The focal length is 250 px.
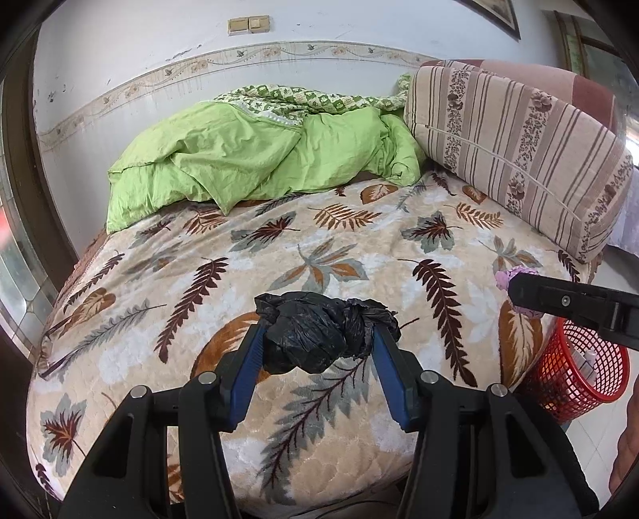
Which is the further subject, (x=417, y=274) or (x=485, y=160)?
(x=485, y=160)

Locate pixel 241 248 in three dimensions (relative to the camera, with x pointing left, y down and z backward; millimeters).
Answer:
(152, -35, -469)

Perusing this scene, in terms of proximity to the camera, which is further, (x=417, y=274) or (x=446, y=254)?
(x=446, y=254)

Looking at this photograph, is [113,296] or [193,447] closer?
[193,447]

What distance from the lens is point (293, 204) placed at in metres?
0.638

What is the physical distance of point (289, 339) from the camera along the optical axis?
0.108 m

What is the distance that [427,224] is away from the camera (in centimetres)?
49.7

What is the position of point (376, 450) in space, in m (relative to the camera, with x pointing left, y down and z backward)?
(-0.055, 0.175, -0.180)

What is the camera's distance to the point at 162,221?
59.6 cm

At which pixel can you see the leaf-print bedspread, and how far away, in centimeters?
(319,239), 47.5 centimeters

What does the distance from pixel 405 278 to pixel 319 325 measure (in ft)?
0.934

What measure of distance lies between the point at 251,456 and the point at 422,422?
0.197 metres

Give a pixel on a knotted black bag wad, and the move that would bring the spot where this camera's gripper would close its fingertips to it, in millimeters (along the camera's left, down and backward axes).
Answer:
[315, 339], offset (1, -1, 21)

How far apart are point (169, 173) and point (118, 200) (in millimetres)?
235

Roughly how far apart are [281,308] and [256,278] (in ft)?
0.933

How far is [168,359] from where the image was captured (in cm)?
25.7

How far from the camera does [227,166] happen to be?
585 mm

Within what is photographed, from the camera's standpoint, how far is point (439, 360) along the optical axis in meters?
0.242

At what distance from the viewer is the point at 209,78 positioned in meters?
0.684
